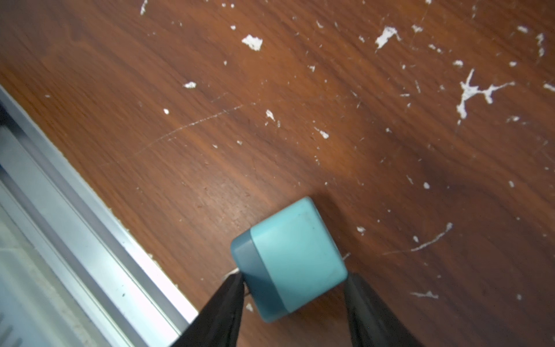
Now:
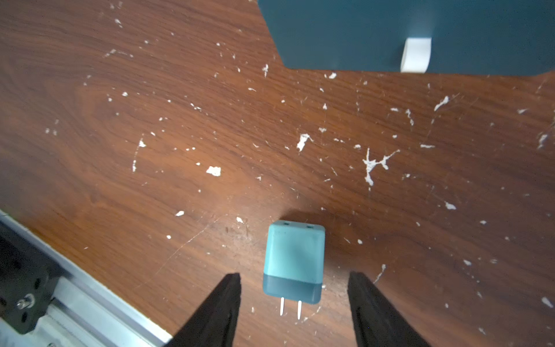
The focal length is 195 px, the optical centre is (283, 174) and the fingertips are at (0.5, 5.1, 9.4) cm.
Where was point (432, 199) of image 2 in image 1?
[539, 157]
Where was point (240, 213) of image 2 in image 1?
[273, 106]
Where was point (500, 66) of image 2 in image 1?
out of view
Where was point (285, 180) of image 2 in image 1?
[347, 79]
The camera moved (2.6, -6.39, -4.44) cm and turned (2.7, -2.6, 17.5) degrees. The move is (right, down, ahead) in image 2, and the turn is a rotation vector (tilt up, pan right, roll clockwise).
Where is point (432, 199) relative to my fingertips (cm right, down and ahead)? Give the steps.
In image 1: (539, 157)
Lens distortion: small
Corrected for the turn = (539, 157) rotated by (-2.7, 2.6, -17.5) degrees = (544, 84)
Parallax in y = 84 - 199 = -115 px
Pixels from centre = 84 - 174 = -90 px
Depth = (focal length * move down - pixels from centre * move ahead) / parallax = (195 * (-6.39) - (-90) * (-4.44)) / (-115) = (-1246.05 - 399.6) / (-115) = -1645.65 / (-115) = 14.3 cm
Right of the camera = (x - centre x) * depth / focal length = (432 - 283) * 14.3 / 195 = 10.9 cm
Down from the camera = (y - centre y) * depth / focal length = (199 - 174) * 14.3 / 195 = 1.8 cm
Offset = (right, down, depth) - fingertips = (10.9, 1.8, 14.3) - (0.5, 5.1, 9.4) = (10.4, -3.3, 4.9) cm
Between the fingers? no
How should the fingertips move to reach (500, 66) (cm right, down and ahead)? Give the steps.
In image 1: out of view, so can't triangulate
Depth ≈ 13.3 cm
Right of the camera ≈ 14.9 cm
Down from the camera ≈ -6.9 cm
Offset = (right, down, depth) - fingertips = (14.9, -6.9, 13.3) - (0.5, 5.1, 9.4) = (14.4, -12.0, 3.9) cm
Between the fingers? no
